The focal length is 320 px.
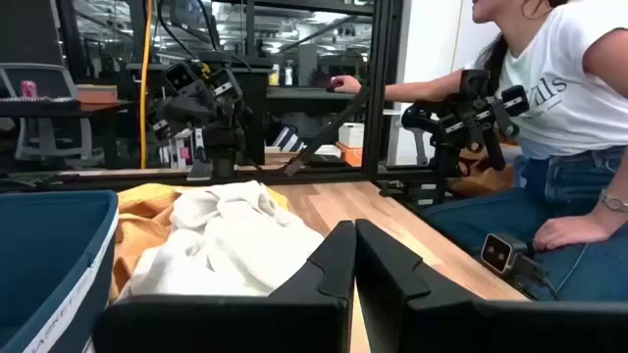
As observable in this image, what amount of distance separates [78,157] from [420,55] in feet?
10.173

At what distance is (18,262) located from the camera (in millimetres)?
306

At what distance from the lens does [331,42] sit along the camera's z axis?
11.728 feet

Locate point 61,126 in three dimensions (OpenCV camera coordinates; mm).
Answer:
(-2065, -430, 2538)

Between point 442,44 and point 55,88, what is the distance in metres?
3.021

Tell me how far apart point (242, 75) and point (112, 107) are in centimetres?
145.3

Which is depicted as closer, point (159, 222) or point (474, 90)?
point (159, 222)

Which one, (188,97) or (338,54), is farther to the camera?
(338,54)

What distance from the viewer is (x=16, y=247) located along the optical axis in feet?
0.993

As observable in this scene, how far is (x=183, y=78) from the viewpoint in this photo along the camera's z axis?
1.754ft

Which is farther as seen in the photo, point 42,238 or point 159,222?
point 159,222

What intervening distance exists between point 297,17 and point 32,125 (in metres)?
2.637

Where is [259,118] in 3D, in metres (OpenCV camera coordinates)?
(-0.188, -0.201, 1.044)

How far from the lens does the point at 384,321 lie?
0.234 ft

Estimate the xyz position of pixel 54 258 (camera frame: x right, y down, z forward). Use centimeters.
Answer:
(-26.2, 7.9, 31.4)

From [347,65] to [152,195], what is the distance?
3467mm

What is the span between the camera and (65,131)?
2.554 meters

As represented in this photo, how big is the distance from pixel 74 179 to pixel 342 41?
11.033 ft

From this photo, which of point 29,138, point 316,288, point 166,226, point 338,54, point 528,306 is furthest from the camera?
point 338,54

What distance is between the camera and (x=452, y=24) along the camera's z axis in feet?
9.362

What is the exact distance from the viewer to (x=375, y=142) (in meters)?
0.807

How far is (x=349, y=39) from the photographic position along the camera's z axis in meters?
3.579

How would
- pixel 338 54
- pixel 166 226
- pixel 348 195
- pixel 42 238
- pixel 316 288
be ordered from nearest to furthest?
pixel 316 288 < pixel 42 238 < pixel 166 226 < pixel 348 195 < pixel 338 54
